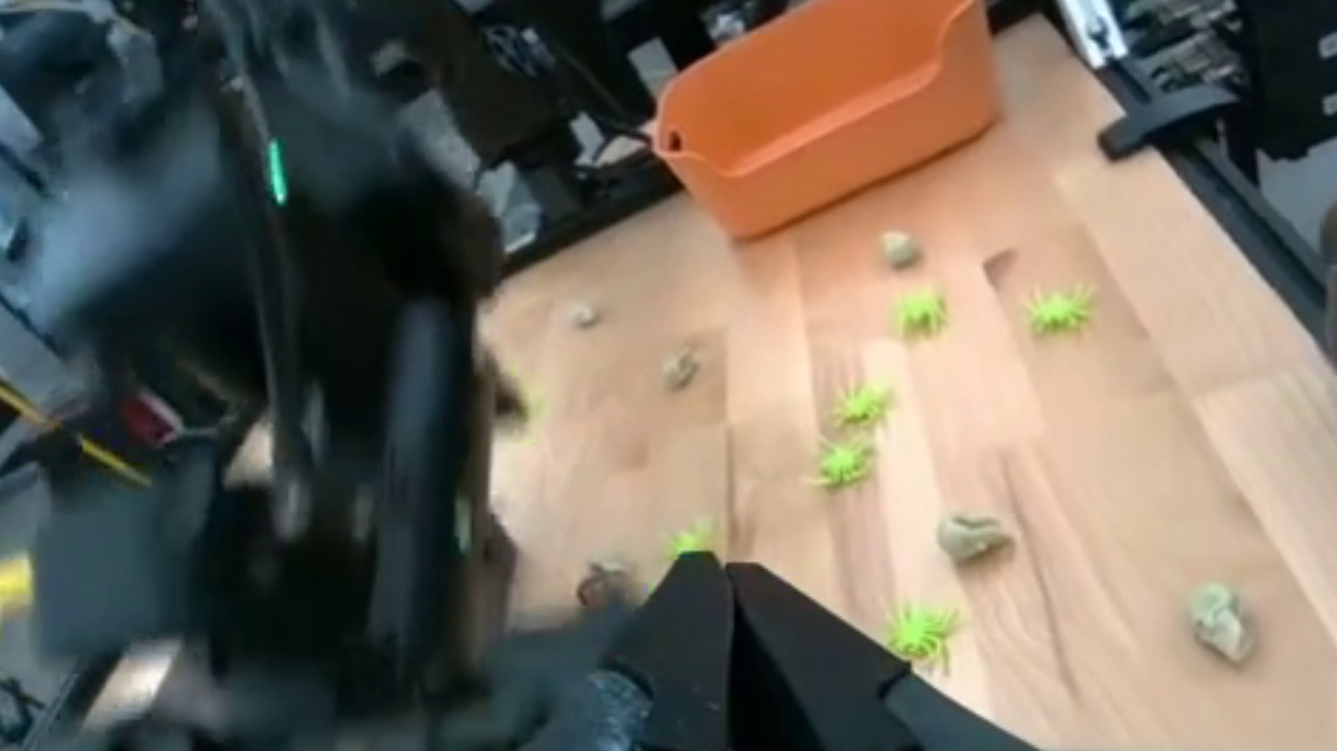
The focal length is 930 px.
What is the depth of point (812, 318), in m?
0.505
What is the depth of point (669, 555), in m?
0.433
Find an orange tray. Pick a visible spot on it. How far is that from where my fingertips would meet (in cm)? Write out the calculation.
Where the fingertips would meet: pixel (701, 604), depth ≈ 11.0 cm
Orange tray: pixel (809, 101), depth ≈ 64.8 cm
Ahead = object depth − fingertip depth = 64.8 − 11.0 = 53.8 cm
Right of the fingertips ≈ 12.6 cm
Down from the fingertips ≈ -25.8 cm
Straight-line distance = √(ahead² + right² + down²) = √(53.8² + 12.6² + (-25.8)²) = 61.0 cm
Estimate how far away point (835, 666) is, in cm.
7.4
